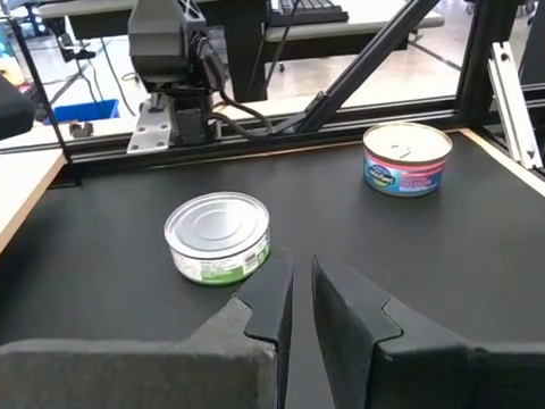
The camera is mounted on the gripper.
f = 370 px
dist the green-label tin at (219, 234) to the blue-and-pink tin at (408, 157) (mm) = 197
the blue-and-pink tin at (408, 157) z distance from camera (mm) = 356
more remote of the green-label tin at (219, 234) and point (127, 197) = point (127, 197)
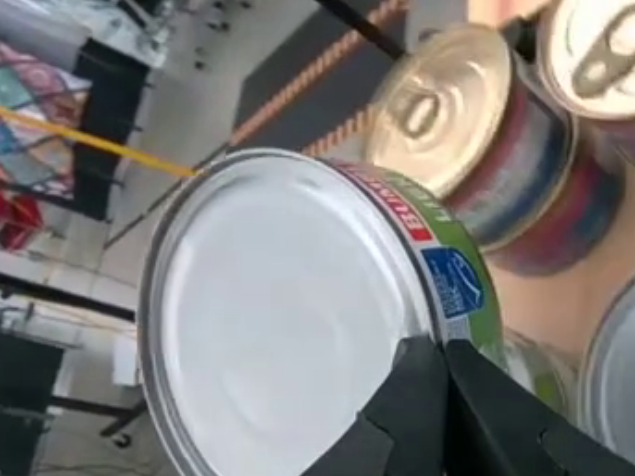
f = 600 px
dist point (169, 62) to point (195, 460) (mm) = 5604
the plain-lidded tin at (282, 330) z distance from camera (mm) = 136
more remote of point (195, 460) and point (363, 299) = point (195, 460)
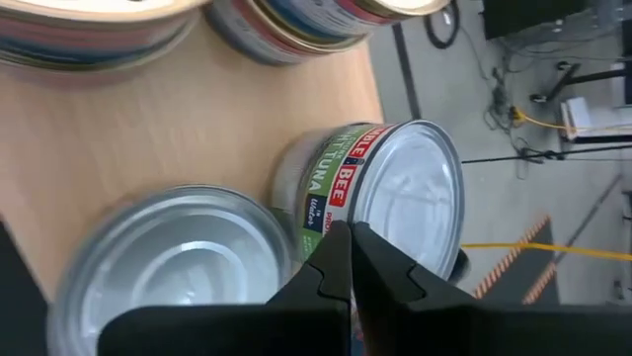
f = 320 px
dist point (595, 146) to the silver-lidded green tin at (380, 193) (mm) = 3340
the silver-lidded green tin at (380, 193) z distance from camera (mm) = 124
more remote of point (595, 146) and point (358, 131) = point (595, 146)
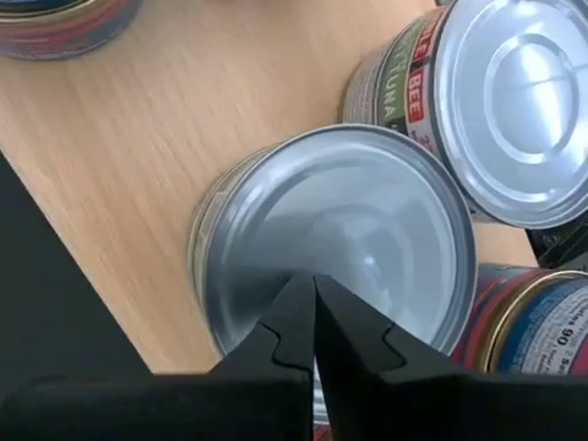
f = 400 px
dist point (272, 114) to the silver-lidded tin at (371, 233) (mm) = 77
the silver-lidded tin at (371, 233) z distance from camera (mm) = 116
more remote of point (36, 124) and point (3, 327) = point (3, 327)
